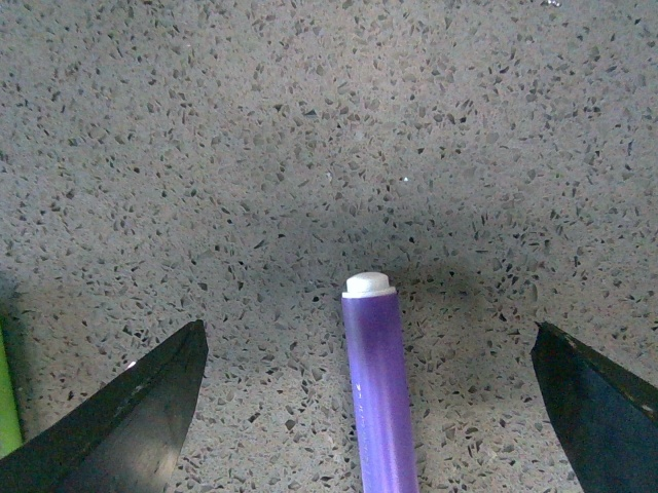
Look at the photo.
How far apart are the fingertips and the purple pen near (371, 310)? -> 0.4 in.
